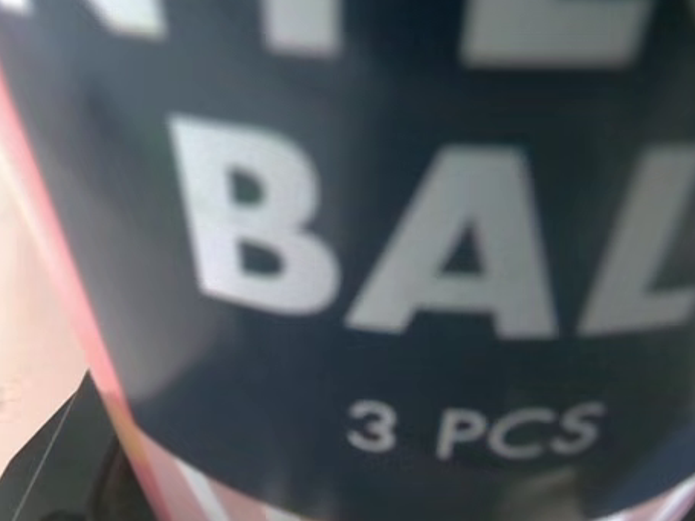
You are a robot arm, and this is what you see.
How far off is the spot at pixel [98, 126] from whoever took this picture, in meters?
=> Depth: 0.054 meters.
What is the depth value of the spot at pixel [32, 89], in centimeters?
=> Approximately 5.6 centimeters.
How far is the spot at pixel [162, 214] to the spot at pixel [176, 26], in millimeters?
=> It comes to 17 millimeters.
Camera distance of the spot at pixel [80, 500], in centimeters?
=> Its depth is about 5.8 centimeters.
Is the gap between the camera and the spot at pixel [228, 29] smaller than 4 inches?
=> Yes.
